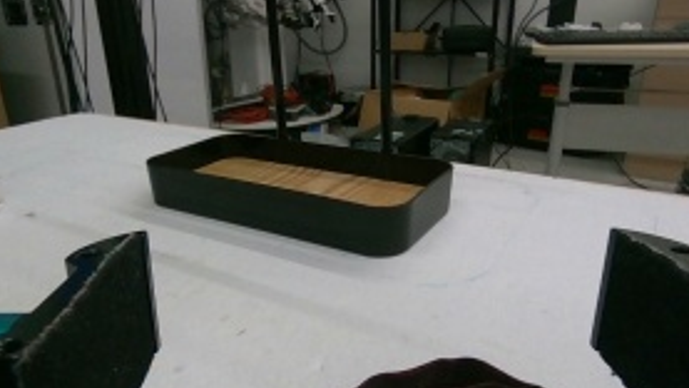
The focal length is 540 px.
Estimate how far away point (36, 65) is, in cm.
211.8
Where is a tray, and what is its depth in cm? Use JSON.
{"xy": [324, 202], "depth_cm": 30.2}
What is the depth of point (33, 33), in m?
2.063
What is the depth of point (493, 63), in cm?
277.2
